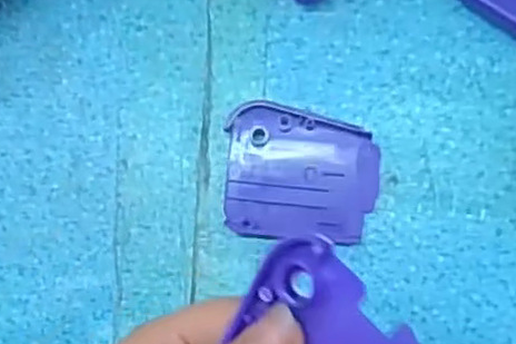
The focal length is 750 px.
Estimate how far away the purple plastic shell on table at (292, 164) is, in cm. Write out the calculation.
Edges: (226, 172), (380, 172)
Actual span ≈ 6.3 cm
Apparent span = 380 - 226 = 154 px
Depth = focal length × actual span / apparent span = 750 × 6.3 / 154 = 30.7 cm
